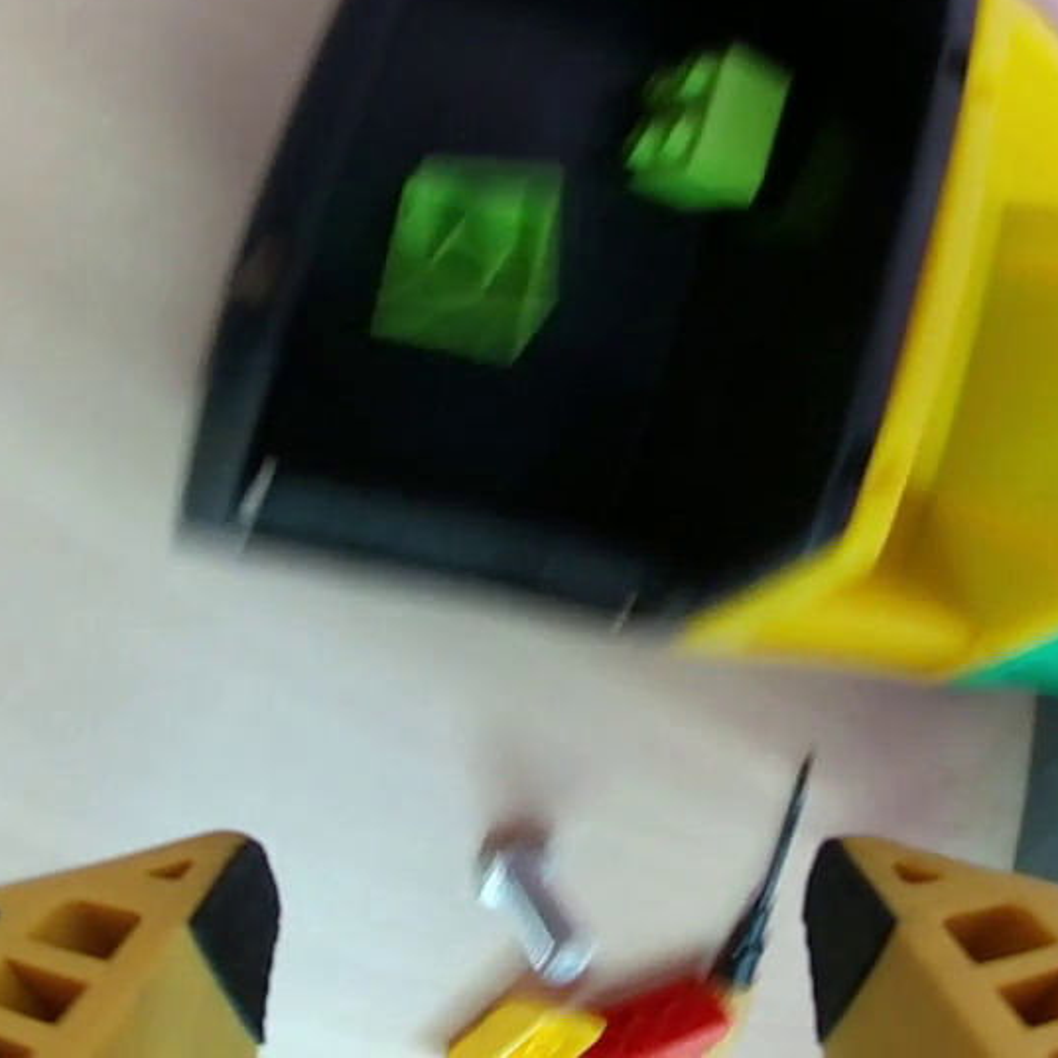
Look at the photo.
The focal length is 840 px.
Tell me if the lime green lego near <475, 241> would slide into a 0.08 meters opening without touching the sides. yes
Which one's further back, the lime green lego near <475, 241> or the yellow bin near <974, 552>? It would be the yellow bin.
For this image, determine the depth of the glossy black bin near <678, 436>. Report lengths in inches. 8.0 inches from the camera.
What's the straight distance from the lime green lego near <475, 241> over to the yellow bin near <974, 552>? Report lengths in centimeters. About 18.8 centimeters, straight-line.
